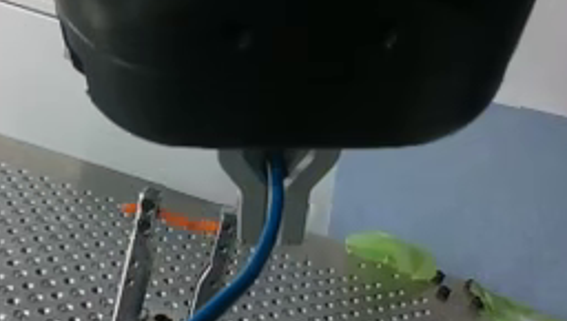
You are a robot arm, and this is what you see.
Out of point (x=96, y=291) and point (x=512, y=127), closest to the camera is point (x=96, y=291).
Checking point (x=534, y=271) against point (x=362, y=167), the one with less depth is point (x=534, y=271).
The depth of point (x=54, y=209) is 52.3 centimeters.
Of the two, point (x=136, y=158) and point (x=557, y=158), the one nearest the camera is point (x=557, y=158).
